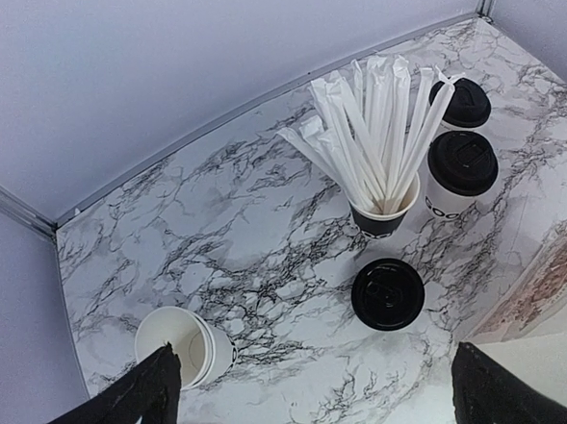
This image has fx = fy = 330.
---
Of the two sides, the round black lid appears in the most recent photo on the right.
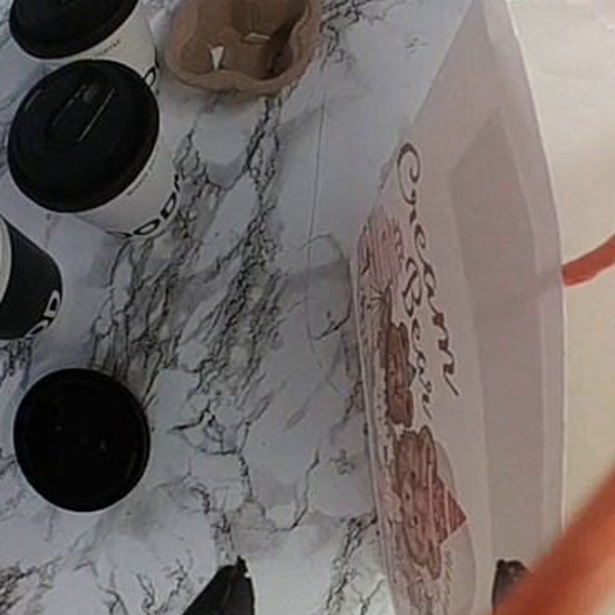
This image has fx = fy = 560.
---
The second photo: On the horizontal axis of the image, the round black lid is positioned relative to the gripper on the left.
